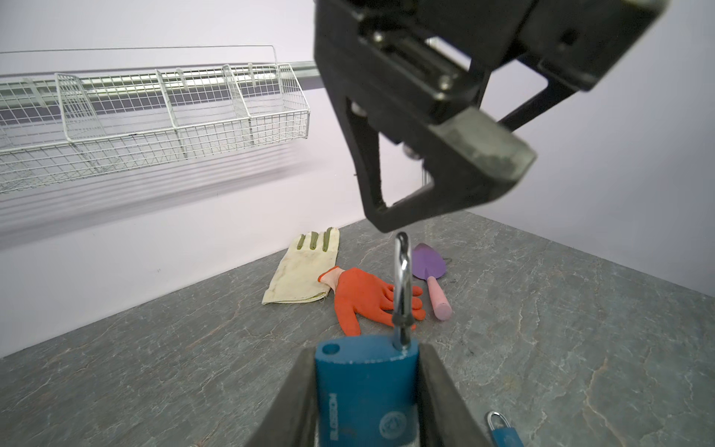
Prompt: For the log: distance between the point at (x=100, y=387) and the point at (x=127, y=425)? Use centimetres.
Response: 10 cm.

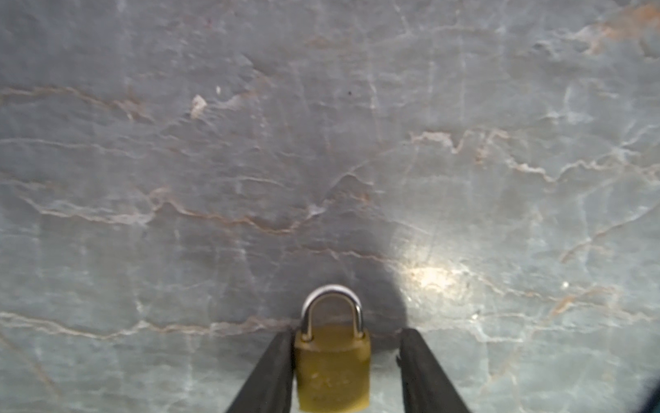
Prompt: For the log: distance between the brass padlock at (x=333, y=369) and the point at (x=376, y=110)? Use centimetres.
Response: 8 cm.

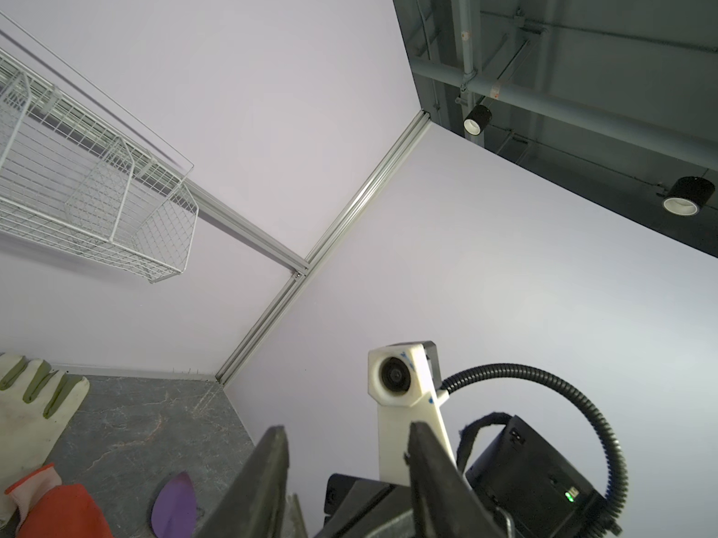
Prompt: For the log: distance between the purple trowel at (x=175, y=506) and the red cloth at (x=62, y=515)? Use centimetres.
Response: 16 cm.

